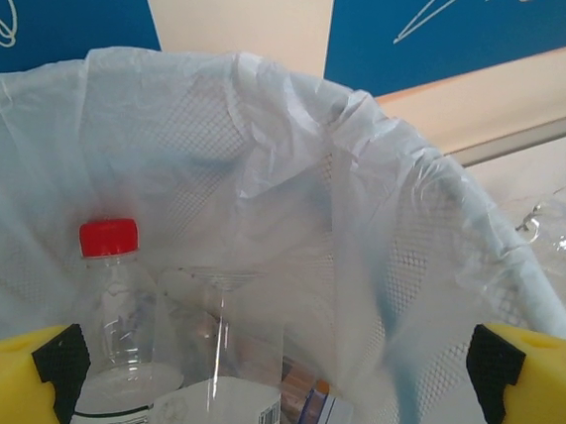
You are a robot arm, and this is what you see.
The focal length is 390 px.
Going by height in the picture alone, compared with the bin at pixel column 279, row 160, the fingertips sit lower.
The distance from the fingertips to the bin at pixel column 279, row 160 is 4 in.
